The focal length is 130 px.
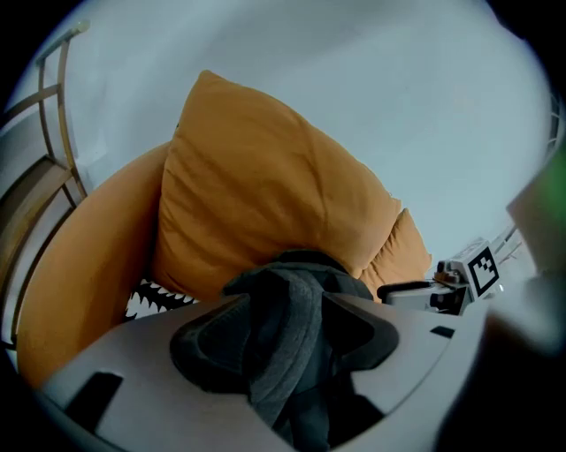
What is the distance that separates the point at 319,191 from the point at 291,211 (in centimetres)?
4.9

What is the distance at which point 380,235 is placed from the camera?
25.7 cm

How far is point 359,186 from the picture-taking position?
20.0 cm

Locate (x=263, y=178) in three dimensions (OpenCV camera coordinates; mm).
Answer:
(-27, -57, 152)

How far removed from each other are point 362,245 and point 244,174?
23.2 centimetres

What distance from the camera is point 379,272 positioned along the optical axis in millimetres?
382

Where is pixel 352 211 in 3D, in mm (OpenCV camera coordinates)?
(108, -25, 204)

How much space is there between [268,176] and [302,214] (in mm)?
67

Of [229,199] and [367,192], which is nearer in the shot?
[229,199]

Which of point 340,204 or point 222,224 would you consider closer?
point 222,224

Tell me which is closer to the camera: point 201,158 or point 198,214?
point 201,158

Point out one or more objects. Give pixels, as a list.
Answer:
- grey shoulder strap (286, 304)

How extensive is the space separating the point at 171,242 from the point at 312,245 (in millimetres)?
215

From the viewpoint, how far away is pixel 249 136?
13.8 centimetres

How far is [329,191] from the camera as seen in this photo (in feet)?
0.60

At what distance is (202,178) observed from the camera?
0.469 feet

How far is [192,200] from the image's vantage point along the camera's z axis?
151mm

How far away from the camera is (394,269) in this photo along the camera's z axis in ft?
1.23
